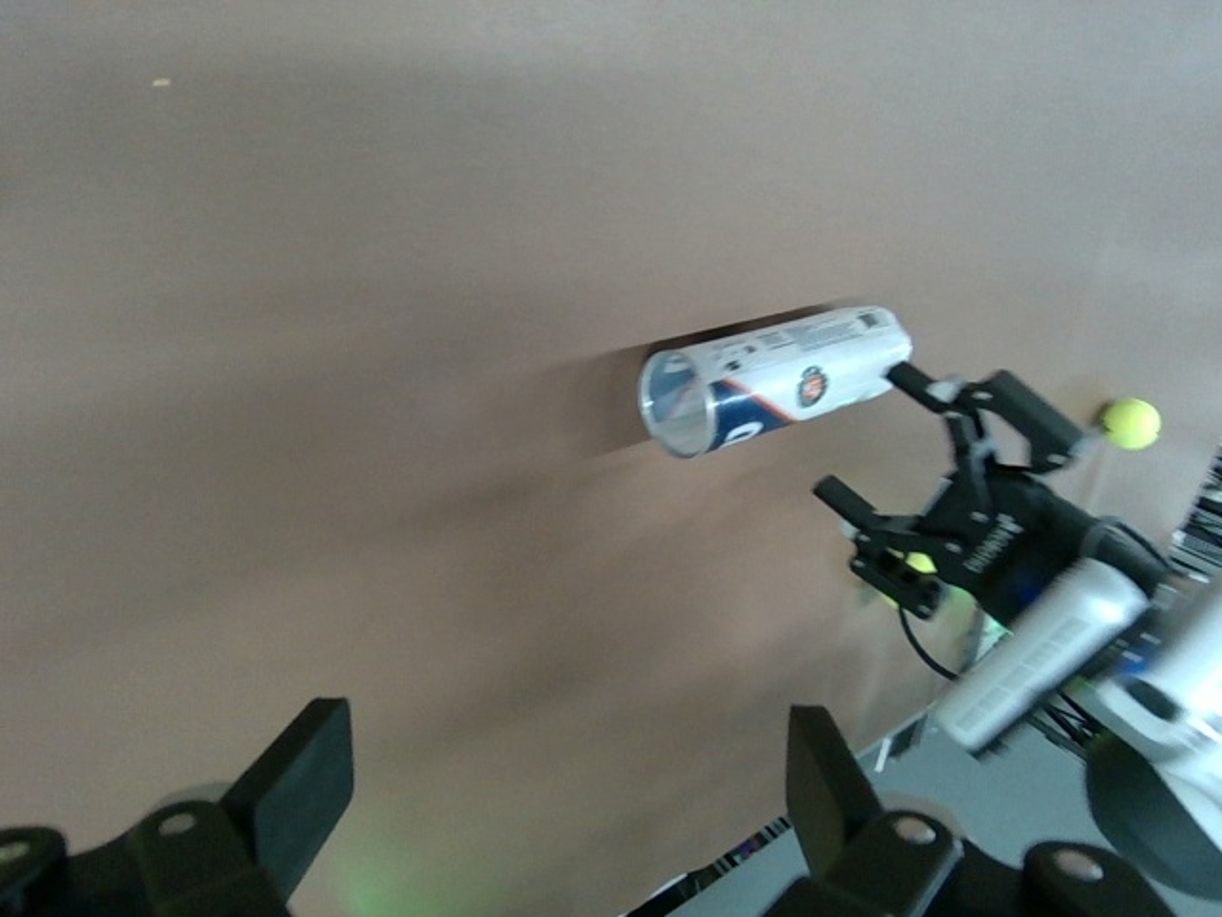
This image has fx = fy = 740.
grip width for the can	7.0 cm
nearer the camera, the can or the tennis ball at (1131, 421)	the can
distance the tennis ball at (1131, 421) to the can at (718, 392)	80.7 cm
